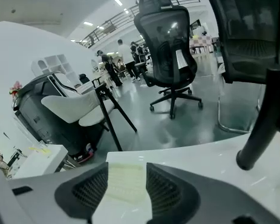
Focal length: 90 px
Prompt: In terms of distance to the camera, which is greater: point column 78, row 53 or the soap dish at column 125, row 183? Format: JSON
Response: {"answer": "point column 78, row 53"}

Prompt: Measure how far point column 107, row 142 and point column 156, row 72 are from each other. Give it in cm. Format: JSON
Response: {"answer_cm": 95.7}

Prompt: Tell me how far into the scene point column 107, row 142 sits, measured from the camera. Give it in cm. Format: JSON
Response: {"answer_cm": 104.9}

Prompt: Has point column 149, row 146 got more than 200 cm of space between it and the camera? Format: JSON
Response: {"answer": false}

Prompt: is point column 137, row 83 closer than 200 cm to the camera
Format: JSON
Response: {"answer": false}

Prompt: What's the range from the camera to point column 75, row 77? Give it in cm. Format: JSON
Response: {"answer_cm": 222.0}

